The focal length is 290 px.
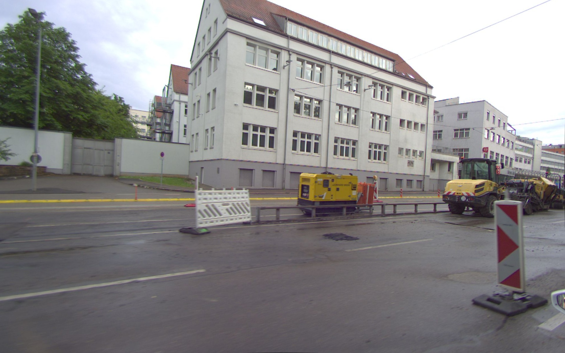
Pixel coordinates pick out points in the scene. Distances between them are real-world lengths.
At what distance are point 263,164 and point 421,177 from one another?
26.2 meters

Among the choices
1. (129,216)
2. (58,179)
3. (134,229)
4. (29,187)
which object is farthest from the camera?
(58,179)

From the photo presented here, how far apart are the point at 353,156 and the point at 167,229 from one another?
3029 cm

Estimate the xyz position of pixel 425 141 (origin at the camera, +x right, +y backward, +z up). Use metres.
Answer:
(20.65, -42.64, 5.32)

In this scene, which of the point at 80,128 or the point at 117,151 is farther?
the point at 80,128

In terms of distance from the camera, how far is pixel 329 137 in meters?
33.0

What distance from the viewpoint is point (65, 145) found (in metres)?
30.9

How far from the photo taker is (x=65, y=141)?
30937 millimetres

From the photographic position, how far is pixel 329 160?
33152 millimetres

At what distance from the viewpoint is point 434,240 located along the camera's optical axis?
7178 millimetres

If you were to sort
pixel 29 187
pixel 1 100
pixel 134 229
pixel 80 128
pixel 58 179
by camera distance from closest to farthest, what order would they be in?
pixel 134 229 < pixel 29 187 < pixel 58 179 < pixel 1 100 < pixel 80 128

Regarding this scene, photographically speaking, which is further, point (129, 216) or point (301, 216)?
point (301, 216)

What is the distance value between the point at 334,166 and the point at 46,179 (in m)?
27.5

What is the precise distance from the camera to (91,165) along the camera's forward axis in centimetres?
3253

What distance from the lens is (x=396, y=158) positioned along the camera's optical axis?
3948cm

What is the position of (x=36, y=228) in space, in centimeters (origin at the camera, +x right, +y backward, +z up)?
(-616, -718, -120)

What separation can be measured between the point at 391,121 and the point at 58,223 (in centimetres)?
3792

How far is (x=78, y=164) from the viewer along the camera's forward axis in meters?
32.0

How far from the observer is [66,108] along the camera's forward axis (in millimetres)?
31866

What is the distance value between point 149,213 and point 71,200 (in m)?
5.45

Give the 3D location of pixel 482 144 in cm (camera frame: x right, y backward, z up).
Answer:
(3852, -5654, 641)

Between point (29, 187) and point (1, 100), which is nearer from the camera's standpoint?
point (29, 187)

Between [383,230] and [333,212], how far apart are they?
9.95 feet
